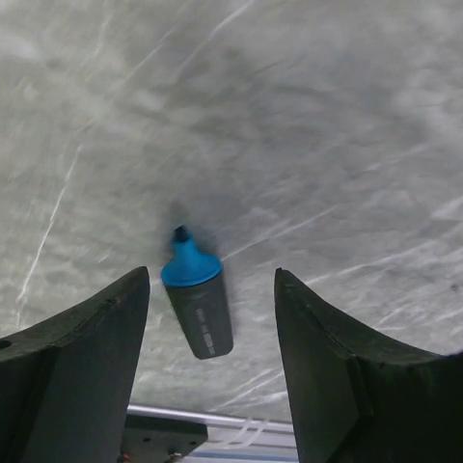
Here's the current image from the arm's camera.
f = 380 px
Q1. How far forward is the blue cap, measured from the fingertips along where the gripper points? Use centimetres.
A1. 1.0

Q2. For the blue cap, what's the left/right correction for the gripper? Use centimetres. Positive means right.
A2. -0.8

